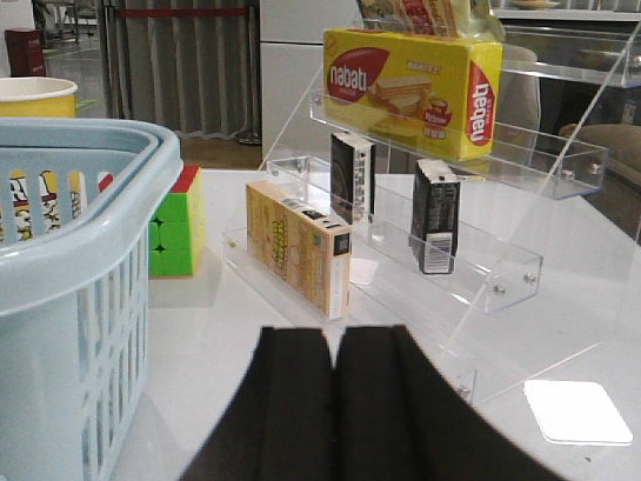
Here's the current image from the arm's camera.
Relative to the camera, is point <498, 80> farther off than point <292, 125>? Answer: No.
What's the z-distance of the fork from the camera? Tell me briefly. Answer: I can't see the fork here.
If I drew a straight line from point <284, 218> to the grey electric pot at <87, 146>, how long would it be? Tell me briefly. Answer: I can't tell, because I don't see any grey electric pot.
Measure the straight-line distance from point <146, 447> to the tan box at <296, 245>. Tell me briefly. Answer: Approximately 8.3 inches.
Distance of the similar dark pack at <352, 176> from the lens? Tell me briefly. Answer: Roughly 19.6 inches.
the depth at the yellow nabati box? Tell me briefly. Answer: 18.9 inches from the camera.
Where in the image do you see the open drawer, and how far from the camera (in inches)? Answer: I can't tell, because I don't see any open drawer.
